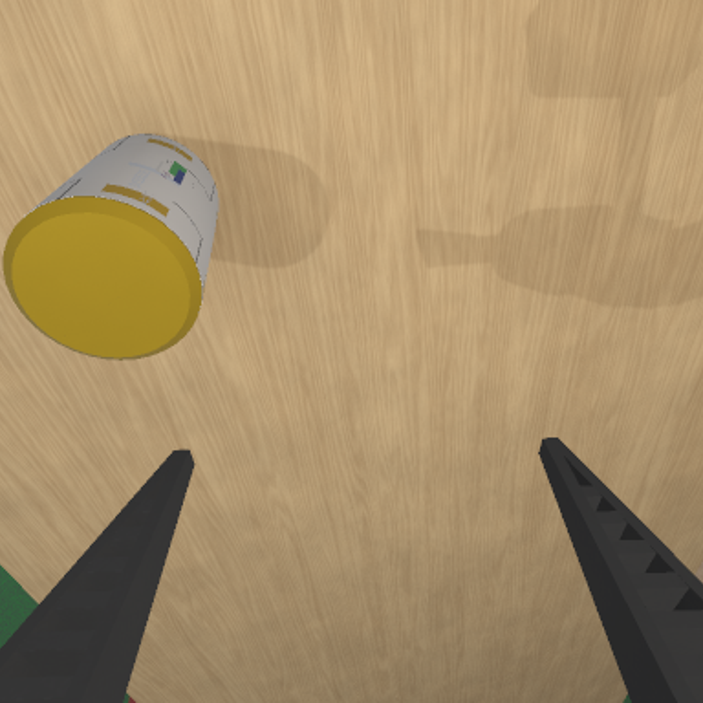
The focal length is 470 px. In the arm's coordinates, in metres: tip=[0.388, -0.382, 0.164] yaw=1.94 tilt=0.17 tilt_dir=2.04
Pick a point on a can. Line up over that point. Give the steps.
Can: at (118, 251)
Where the gripper would land: (297, 196)
Offset right in the picture ~ -0.070 m
Offset up in the picture ~ 0.021 m (measured in the arm's xy plane; from this camera angle, the point appears below the landing spot)
Picture right, in the arm's axes = (cos(yaw), sin(yaw)) = (cos(1.94), sin(1.94)) = (-0.361, 0.933)
Picture up, in the arm's axes = (-sin(yaw), cos(yaw)) = (-0.933, -0.361)
Move = offset right * picture right + offset up * picture up = -0.070 * (-0.361, 0.933) + 0.021 * (-0.933, -0.361) = (0.006, -0.073) m
Goal = tip + move = (0.388, -0.382) + (0.006, -0.073) = (0.394, -0.455) m
Length of the move = sqrt(0.006**2 + (-0.073)**2) = 0.073 m
Lined up before the move (within 0.02 m)? 0.073 >= 0.02, so no
